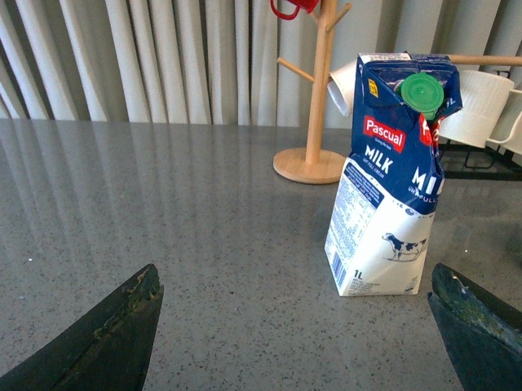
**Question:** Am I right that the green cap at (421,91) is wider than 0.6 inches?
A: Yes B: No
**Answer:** A

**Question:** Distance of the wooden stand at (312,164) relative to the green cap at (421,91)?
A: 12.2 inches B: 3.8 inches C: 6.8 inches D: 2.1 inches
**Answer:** A

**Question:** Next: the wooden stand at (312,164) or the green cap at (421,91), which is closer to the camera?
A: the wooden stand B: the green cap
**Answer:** B

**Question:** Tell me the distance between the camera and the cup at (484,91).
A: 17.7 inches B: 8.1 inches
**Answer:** A

